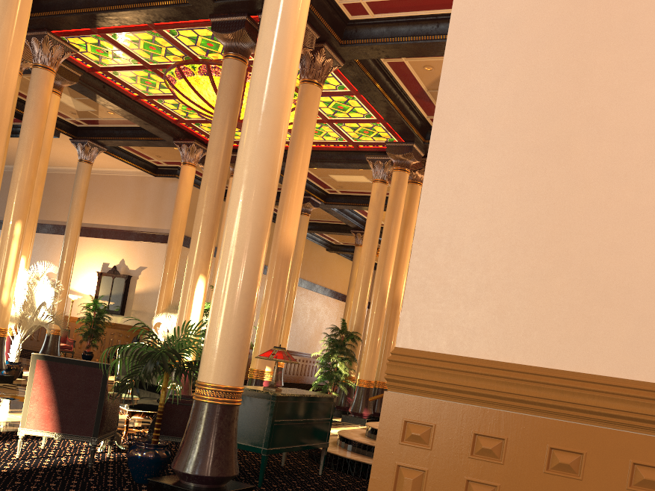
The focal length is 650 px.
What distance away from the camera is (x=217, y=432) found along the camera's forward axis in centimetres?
484

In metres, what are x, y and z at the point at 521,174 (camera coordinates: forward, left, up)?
(2.80, -0.83, 0.31)

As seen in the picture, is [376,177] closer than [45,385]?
No

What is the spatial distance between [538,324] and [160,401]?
3736 millimetres

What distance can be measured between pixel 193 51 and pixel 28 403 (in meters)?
8.14

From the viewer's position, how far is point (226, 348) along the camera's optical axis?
4.95 metres

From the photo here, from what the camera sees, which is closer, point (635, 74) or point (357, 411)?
point (635, 74)

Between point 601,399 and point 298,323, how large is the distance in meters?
25.1

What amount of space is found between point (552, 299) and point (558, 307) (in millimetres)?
40

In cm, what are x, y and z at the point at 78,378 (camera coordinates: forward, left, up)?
(567, 211, -115)

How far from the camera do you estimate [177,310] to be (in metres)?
16.0

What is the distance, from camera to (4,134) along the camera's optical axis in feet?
22.8

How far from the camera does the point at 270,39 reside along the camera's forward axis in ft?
17.6

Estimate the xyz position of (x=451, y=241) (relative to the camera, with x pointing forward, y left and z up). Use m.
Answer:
(2.87, -0.55, 0.02)

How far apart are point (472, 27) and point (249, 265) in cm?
262

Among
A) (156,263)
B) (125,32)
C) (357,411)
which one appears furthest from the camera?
(156,263)

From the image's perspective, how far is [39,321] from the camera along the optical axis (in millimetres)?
12679

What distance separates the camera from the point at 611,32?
277 cm

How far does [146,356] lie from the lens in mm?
5135

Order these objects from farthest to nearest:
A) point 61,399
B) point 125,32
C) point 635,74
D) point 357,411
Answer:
point 357,411 → point 125,32 → point 61,399 → point 635,74

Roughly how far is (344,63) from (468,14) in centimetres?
796

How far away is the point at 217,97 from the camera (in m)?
10.1

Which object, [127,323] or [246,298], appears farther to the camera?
[127,323]
